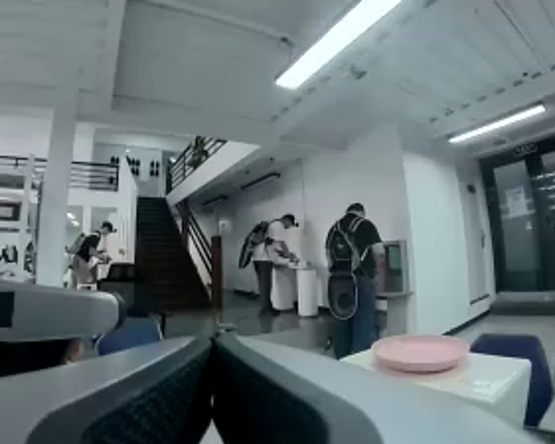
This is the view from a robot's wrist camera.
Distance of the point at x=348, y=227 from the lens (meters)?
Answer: It's 3.29 m away.
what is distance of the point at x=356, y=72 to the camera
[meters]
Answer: I'd say 2.12 m.
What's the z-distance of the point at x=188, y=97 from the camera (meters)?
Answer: It's about 2.92 m away.
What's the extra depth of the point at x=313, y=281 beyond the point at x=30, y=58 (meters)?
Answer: Estimated 2.71 m.
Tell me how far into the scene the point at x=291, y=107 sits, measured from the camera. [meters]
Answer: Around 3.39 m.
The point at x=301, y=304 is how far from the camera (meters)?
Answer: About 4.56 m from the camera.
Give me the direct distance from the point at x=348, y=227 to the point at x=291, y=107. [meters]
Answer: That's roughly 1.54 m.
